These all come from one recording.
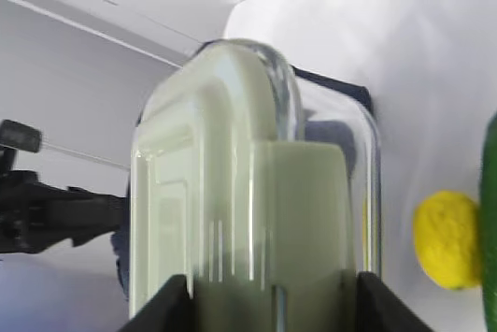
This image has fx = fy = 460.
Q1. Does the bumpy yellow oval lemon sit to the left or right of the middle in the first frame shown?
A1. right

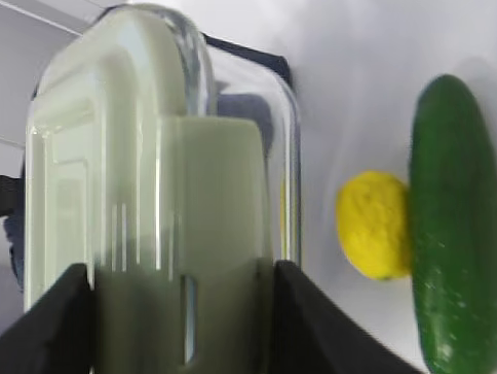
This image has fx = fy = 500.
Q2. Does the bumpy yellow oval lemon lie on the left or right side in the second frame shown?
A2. right

